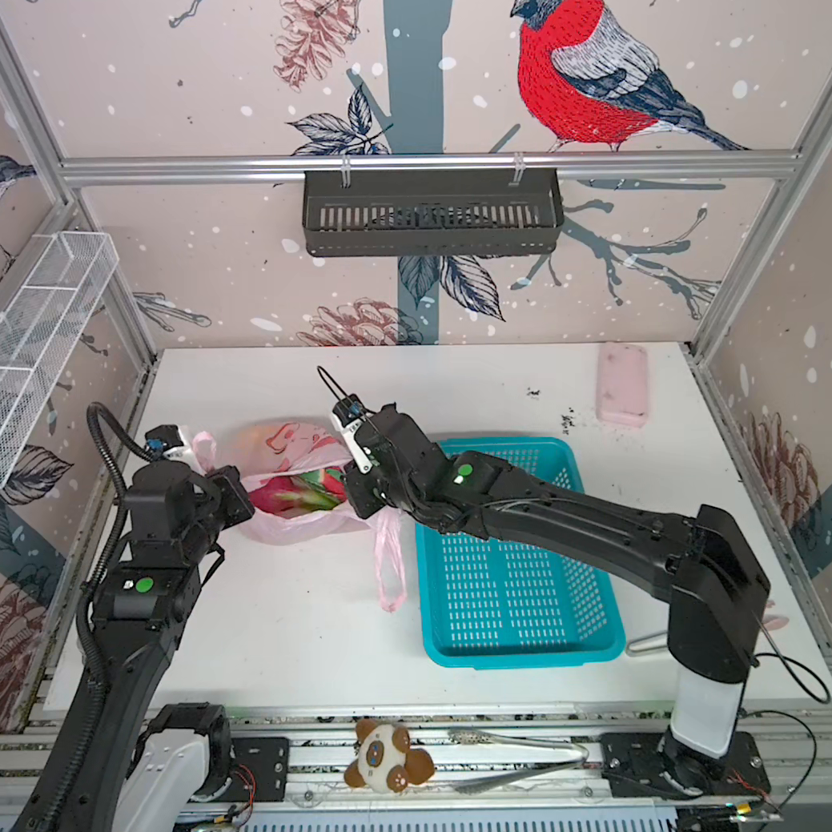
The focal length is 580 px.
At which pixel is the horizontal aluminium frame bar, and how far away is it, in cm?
(70, 168), 95.7 cm
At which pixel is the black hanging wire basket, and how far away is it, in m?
(345, 216), 0.973 m
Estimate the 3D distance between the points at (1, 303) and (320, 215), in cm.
48.6
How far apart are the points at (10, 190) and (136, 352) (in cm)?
42.8
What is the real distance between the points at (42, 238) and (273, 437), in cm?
47.9
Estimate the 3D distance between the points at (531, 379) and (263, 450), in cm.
57.6
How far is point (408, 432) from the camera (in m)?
0.62
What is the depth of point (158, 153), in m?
0.96
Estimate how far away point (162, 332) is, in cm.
126.3
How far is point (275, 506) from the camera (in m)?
0.95
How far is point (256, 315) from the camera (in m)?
1.24
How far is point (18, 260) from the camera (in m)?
0.88
